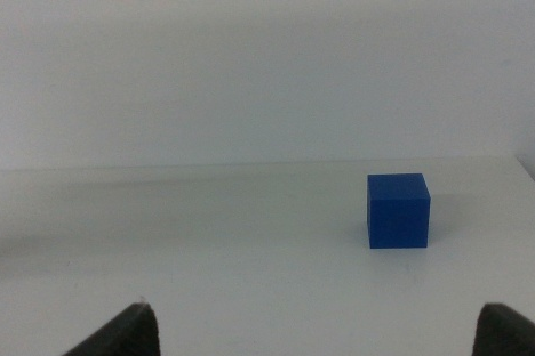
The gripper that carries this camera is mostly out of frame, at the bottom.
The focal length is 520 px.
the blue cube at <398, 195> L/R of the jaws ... right
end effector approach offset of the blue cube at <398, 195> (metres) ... 0.312
